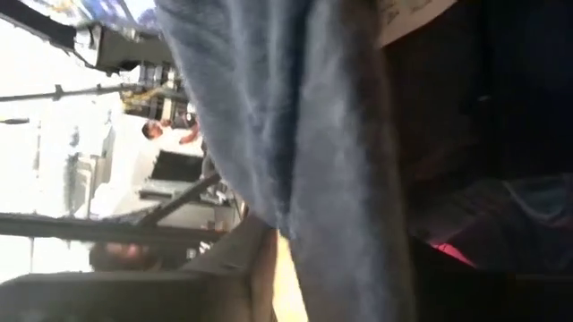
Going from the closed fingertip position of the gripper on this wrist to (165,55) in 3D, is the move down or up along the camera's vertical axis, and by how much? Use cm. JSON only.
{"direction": "up", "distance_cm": 22.7}

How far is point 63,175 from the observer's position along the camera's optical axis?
4.101 m

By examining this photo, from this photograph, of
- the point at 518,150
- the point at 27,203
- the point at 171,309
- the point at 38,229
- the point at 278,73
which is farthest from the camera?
the point at 27,203

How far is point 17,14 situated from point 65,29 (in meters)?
0.084

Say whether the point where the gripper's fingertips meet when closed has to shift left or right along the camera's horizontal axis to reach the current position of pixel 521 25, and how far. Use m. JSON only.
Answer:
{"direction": "right", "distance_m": 0.072}

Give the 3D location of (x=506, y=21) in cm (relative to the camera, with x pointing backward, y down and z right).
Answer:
(-10.4, -5.1, 8.1)

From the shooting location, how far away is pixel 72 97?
3.053m

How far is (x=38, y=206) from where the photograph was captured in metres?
3.805

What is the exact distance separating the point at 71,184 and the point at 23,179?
0.707 metres

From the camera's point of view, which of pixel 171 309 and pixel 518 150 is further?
pixel 518 150

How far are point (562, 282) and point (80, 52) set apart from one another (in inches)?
28.98

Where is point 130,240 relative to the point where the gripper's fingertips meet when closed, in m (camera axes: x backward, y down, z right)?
(-0.439, 0.128, -0.302)

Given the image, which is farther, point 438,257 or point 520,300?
point 438,257

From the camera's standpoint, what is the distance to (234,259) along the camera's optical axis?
62 mm

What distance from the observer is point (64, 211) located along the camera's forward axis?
4169mm

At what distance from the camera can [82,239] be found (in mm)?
527

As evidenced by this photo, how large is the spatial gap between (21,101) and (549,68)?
123.81 inches

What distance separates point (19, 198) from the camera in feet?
11.618

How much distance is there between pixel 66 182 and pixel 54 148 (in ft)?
1.712

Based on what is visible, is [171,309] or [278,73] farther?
[278,73]

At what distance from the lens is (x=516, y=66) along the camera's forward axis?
4.13 inches

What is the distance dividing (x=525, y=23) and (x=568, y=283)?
10.2 cm

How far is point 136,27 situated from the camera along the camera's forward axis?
116.0 cm

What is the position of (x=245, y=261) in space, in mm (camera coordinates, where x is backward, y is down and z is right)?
(-61, 21, -8)

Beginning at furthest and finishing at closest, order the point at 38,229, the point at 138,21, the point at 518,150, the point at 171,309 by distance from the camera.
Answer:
1. the point at 138,21
2. the point at 38,229
3. the point at 518,150
4. the point at 171,309

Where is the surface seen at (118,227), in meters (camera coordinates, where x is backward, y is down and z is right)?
(-0.542, 0.122, -0.311)

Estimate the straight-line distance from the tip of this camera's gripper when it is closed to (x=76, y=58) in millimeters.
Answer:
681
